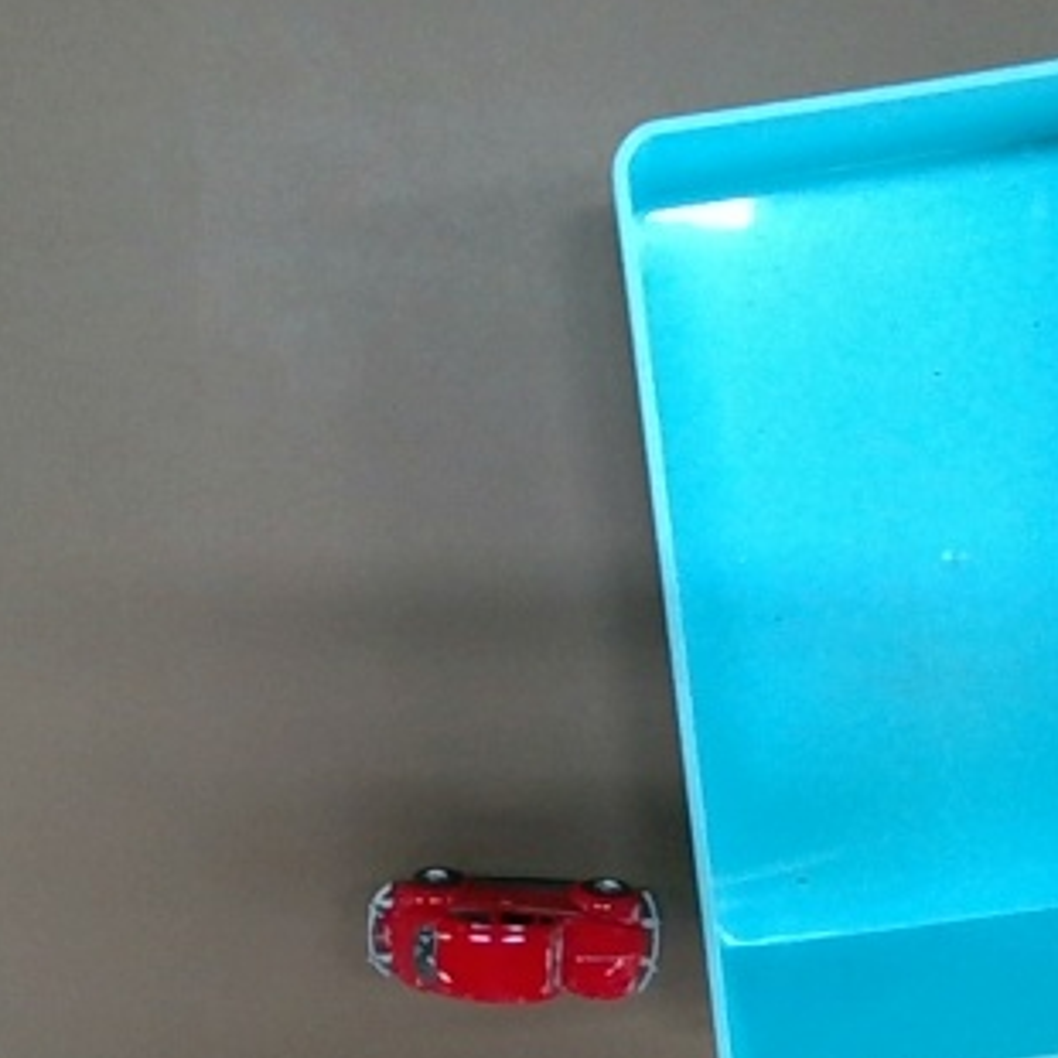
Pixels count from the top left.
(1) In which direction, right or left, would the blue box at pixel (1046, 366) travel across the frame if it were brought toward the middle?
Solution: Left
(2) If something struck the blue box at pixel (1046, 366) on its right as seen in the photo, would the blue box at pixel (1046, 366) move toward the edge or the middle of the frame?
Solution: The middle
